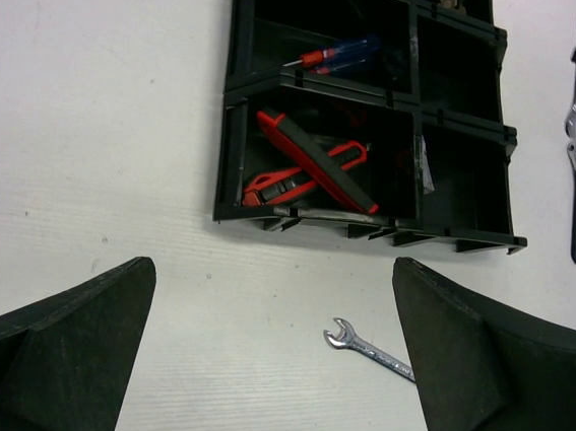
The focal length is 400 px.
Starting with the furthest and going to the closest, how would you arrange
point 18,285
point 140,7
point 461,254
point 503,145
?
point 461,254, point 503,145, point 140,7, point 18,285

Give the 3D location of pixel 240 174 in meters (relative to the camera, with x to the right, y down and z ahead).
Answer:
(-0.040, -0.034, 0.336)

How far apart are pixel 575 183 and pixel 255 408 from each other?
53.6 centimetres

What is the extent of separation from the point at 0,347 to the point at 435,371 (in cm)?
10.2

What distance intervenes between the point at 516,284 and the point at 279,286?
1.020 feet

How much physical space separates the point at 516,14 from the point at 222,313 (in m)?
0.605

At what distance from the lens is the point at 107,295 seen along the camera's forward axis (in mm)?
111

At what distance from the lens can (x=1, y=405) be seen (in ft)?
0.232

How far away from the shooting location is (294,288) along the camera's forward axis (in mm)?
378

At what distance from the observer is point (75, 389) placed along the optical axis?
0.094m

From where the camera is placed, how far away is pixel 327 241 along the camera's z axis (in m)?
0.400

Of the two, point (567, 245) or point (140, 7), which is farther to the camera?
point (567, 245)

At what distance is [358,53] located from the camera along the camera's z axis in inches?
16.95

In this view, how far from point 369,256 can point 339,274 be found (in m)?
0.040

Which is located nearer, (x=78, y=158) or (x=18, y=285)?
(x=18, y=285)

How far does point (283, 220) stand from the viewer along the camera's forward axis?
32.0 centimetres

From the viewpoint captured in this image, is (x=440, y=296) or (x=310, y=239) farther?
(x=310, y=239)

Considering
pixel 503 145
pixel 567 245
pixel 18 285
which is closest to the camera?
pixel 18 285

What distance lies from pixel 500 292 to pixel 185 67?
43.5 centimetres

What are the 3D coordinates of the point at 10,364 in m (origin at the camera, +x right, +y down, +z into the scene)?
(-0.052, 0.028, 0.073)

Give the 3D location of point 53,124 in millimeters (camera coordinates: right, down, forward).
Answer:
(-196, -76, 329)

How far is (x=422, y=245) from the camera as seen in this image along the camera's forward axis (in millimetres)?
443

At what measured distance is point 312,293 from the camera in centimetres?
38.4
